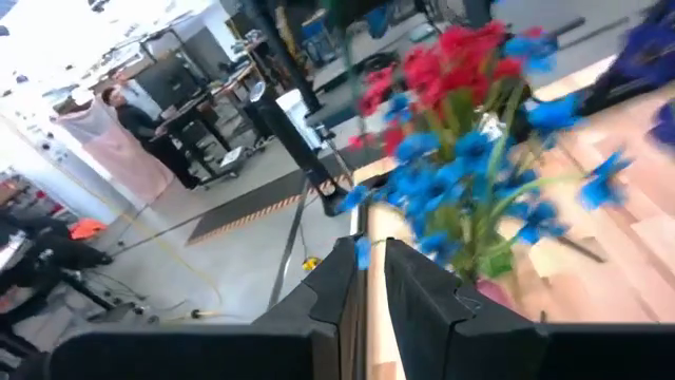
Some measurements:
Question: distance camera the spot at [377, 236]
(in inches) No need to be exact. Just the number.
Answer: 28

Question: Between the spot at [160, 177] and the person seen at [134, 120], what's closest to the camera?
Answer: person seen at [134, 120]

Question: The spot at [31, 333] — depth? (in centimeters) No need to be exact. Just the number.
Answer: 269

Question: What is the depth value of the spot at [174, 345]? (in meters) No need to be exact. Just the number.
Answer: 0.04

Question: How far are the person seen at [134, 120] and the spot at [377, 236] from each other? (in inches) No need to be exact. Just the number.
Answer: 154

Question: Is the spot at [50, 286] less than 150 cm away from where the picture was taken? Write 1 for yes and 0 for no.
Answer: 0

